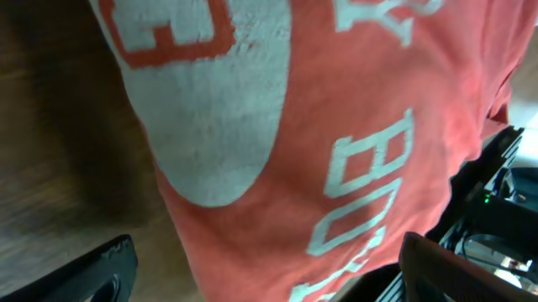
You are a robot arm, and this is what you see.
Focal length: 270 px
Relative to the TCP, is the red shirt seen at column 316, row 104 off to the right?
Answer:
Yes
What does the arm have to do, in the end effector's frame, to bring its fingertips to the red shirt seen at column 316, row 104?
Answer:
Right 1.4 cm, then up 5.0 cm, then forward 0.6 cm
